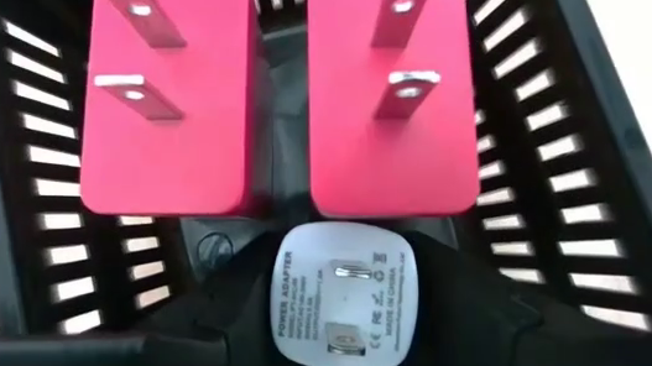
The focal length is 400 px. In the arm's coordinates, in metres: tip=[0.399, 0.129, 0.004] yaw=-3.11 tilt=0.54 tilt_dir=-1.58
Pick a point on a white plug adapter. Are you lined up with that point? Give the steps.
White plug adapter: at (344, 298)
Where the gripper would land: (338, 244)
Gap right in the image ≈ -0.002 m
Gap up in the image ≈ -0.011 m
Image right, in the arm's axes = (cos(yaw), sin(yaw)) = (cos(-3.11), sin(-3.11)) = (-1.000, -0.032)
Image up, in the arm's axes = (-sin(yaw), cos(yaw)) = (0.032, -1.000)
Move = gap right * image right + gap up * image up = -0.002 * (-1.000, -0.032) + (-0.011) * (0.032, -1.000) = (0.002, 0.011) m
New position = tip + move = (0.399, 0.129) + (0.002, 0.011) = (0.401, 0.140) m
Distance to move = sqrt(0.002^2 + 0.011^2) = 0.011 m
Lined up (within 0.02 m)? 0.011 < 0.02, so yes
